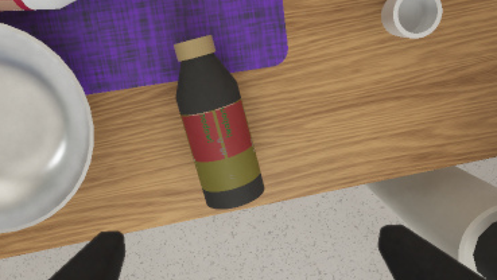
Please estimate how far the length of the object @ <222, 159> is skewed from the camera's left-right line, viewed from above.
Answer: Approx. 76°.
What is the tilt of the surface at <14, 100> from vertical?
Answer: Approx. 90°.
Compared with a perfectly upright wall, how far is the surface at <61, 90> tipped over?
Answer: Approx. 55°.
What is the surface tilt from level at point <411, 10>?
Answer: Approx. 0°.
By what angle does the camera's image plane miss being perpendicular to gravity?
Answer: Approx. 16°.
